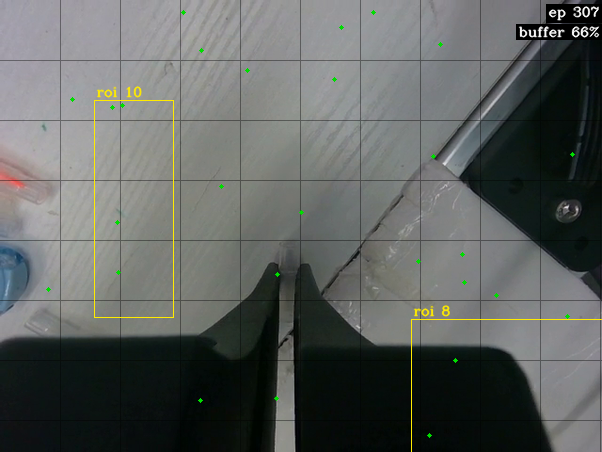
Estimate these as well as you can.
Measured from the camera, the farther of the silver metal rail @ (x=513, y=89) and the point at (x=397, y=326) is the point at (x=397, y=326).
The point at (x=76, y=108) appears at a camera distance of 12.5 centimetres.
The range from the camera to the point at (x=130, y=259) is 14.4 centimetres.
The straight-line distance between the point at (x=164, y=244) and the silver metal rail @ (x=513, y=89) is 14.3 centimetres.
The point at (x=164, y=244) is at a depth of 14.3 centimetres.
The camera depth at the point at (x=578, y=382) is 17.9 centimetres.
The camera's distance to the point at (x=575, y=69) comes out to 12.8 centimetres.
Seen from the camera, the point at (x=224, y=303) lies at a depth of 15.4 centimetres.
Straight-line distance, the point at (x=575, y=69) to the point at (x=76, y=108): 17.4 centimetres.
